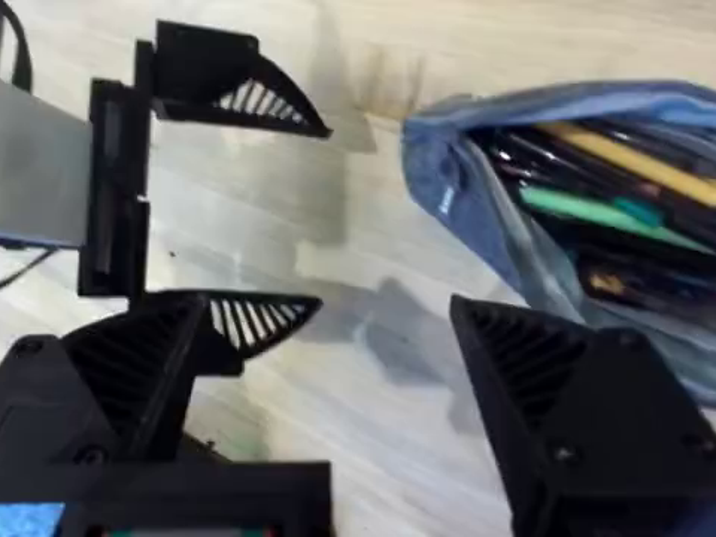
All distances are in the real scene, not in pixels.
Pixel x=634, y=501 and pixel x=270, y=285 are 0.34 m apart.
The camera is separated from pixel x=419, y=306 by 0.37 m.
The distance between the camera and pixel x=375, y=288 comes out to 0.39 m.
